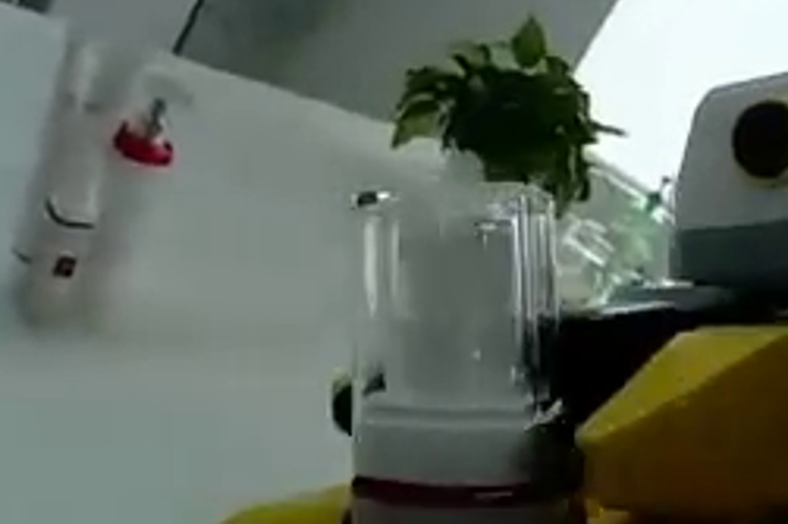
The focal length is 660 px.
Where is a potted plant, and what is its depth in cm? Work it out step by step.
Location: (503, 108)
Opposite edges: (424, 66), (602, 134)
Size in pixels = √((602 - 424)² + (134 - 66)²) = 191 px
Physical size ≈ 34.4 cm
Distance from the camera = focal length × physical size / size in pixels = 660 × 34.4 / 191 = 118.9 cm
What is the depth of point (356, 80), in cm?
309.8
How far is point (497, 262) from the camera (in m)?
0.09
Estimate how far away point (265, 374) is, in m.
0.46
